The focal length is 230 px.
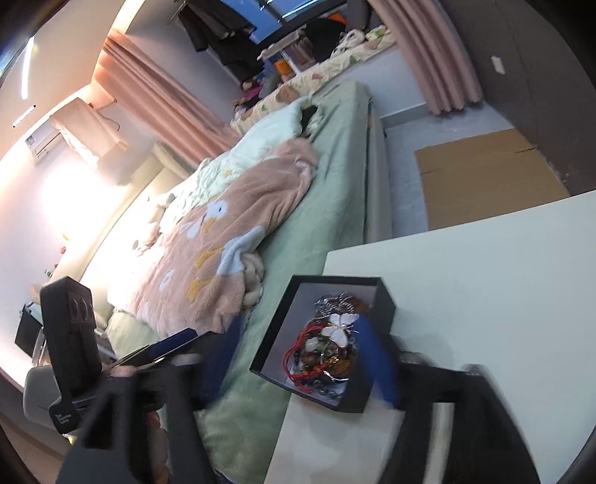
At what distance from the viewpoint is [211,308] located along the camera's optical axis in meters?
0.356

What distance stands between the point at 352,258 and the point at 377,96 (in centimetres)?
154.1

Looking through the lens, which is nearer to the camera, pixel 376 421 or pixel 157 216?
pixel 376 421

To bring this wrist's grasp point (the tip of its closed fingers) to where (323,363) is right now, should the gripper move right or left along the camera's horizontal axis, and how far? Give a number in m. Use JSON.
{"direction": "right", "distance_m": 0.023}

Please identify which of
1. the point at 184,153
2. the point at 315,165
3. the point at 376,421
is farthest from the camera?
the point at 184,153

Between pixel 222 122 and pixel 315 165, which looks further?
pixel 222 122

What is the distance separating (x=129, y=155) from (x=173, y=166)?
0.553 meters

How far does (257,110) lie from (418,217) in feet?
5.011

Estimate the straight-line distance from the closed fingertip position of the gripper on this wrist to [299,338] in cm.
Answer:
10.7

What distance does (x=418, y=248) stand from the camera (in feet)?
0.807

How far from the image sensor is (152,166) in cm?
197.1

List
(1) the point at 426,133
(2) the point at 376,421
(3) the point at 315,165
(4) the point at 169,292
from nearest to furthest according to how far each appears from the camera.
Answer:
(2) the point at 376,421, (4) the point at 169,292, (3) the point at 315,165, (1) the point at 426,133

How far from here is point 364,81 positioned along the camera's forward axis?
1.187m

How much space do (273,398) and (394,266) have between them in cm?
21.8

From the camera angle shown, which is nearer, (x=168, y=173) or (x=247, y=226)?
(x=247, y=226)

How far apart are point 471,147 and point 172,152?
2.654 m

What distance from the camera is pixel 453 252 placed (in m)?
0.211

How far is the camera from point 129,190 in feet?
5.776

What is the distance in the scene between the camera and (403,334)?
0.199m

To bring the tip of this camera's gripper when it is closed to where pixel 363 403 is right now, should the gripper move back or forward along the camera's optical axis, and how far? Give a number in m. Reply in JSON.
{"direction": "forward", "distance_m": 0.040}

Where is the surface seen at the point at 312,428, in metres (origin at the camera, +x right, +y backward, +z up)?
(0.015, -0.186, -0.178)

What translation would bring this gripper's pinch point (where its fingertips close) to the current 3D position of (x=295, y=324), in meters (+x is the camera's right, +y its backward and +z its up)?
(-0.003, -0.124, -0.042)

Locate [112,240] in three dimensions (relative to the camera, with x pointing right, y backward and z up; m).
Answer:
(-1.645, -1.550, 0.128)

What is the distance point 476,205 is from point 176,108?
2.223m

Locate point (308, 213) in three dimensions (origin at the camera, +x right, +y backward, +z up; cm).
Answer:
(2.3, -45.2, 8.2)

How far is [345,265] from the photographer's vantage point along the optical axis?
304 mm

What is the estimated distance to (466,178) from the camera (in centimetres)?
76.0
